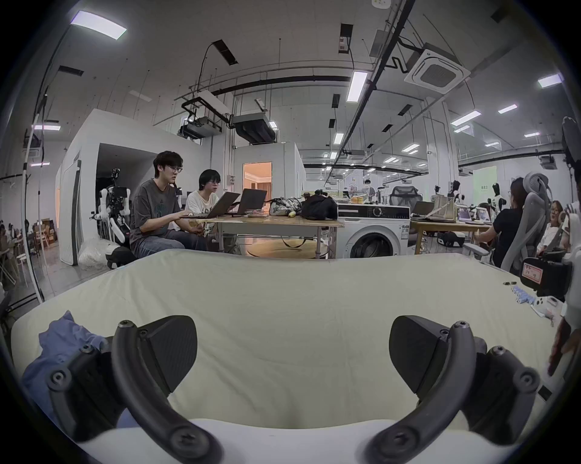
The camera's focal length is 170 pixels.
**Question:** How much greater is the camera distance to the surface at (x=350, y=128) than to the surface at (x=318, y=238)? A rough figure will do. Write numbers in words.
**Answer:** Four hundred sixteen centimetres

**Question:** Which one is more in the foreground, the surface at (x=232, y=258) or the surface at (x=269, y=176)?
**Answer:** The surface at (x=232, y=258)

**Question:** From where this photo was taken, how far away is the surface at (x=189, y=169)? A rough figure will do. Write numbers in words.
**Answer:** Four hundred seventy-two centimetres

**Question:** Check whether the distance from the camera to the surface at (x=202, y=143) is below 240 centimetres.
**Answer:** Nope

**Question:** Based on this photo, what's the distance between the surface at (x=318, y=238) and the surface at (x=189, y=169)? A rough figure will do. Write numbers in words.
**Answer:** Five hundred thirty-two centimetres

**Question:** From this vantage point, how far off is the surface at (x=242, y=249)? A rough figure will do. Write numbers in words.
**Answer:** One hundred sixty-one centimetres

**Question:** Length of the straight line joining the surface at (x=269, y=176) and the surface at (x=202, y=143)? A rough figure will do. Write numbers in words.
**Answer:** Two hundred eighty-seven centimetres

